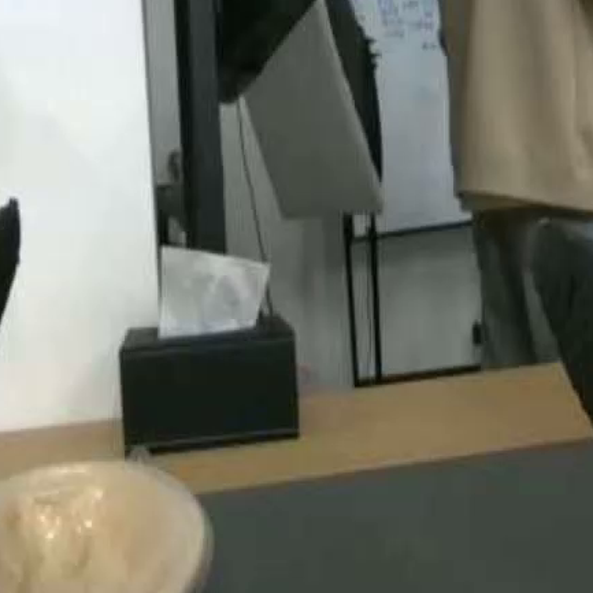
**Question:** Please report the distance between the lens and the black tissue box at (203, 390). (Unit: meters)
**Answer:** Estimated at 0.740 meters.

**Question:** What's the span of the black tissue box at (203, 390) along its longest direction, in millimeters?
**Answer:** Estimated 194 millimeters.

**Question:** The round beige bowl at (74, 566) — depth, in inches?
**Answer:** Roughly 18.0 inches.

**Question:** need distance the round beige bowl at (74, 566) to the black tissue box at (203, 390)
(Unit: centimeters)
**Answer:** roughly 29.7 centimeters

